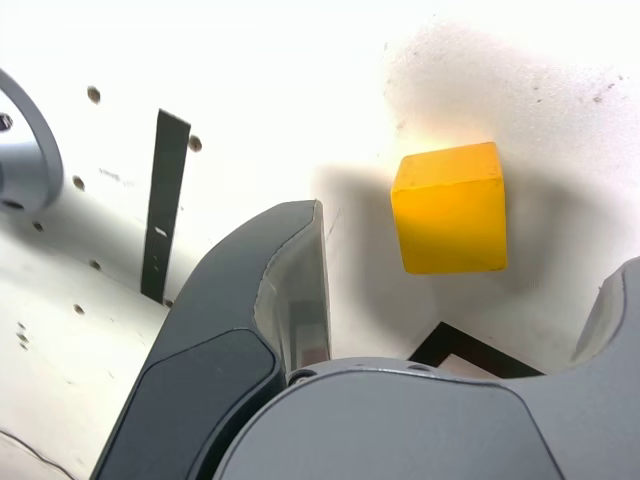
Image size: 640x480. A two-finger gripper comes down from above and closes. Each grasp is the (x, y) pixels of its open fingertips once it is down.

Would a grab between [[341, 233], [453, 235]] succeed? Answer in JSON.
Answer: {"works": false, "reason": "finger_hits_object"}

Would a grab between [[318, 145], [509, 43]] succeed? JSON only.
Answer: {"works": false, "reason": "misses"}

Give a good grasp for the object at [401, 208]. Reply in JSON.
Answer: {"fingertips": [[381, 205], [528, 189]]}

